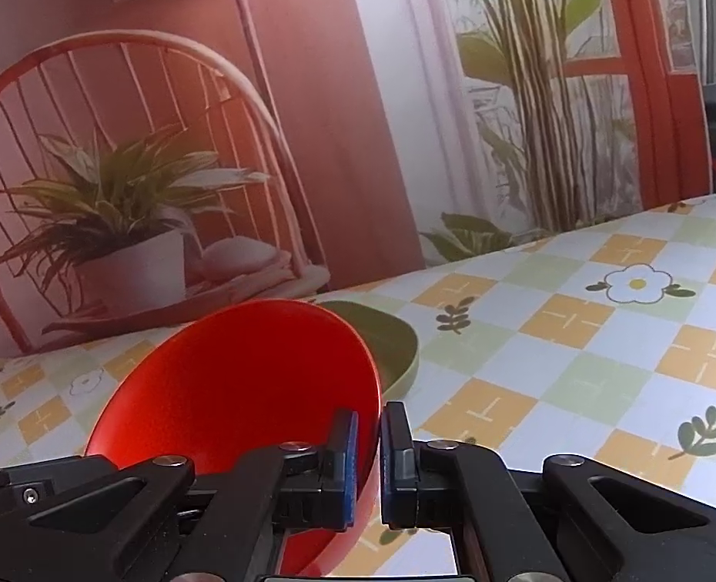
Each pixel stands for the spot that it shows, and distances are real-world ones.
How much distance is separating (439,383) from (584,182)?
370 millimetres

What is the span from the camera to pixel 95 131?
0.542 metres

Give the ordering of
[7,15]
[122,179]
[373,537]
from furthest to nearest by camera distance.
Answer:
1. [122,179]
2. [7,15]
3. [373,537]

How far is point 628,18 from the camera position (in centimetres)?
54.1

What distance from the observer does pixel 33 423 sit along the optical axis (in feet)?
1.596

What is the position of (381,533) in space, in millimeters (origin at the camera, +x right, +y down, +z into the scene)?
(13, 136, 303)

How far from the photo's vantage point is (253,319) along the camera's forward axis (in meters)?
0.187

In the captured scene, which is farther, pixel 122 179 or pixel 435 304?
pixel 122 179

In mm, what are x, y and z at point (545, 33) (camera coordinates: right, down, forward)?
(200, -275, 549)

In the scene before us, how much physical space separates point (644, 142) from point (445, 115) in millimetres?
245

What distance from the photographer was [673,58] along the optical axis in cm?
55.9

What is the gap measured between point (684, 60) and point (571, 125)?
6.75 inches

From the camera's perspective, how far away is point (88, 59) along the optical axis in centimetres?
49.8

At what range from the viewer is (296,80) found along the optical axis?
21.82 inches

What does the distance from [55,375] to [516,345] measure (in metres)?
0.470

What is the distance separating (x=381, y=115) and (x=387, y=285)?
0.186 meters

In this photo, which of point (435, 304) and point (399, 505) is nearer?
point (399, 505)

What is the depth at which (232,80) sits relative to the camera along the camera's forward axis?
0.542 metres

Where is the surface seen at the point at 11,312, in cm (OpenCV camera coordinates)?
(-44.0, 2.8, 63.8)

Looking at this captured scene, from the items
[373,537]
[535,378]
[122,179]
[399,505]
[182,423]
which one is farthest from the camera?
[122,179]

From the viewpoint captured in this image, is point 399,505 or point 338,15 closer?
point 399,505

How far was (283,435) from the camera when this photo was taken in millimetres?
185

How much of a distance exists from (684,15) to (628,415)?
0.503m
